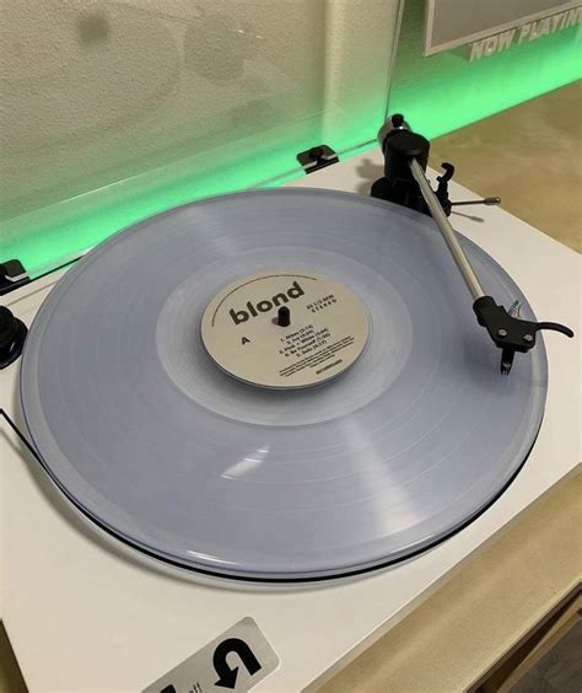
how big is the record label at pixel x=285, y=329 lengthwise
No need to be exact.
=> Approx. 10 centimetres
Does the clear vinyl record at pixel x=275, y=440 measure wider than 60 centimetres across?
=> No
Tell me the distance from the viewpoint to the record label at pixel x=285, y=329. No need to be exact.
=> Approx. 65 centimetres
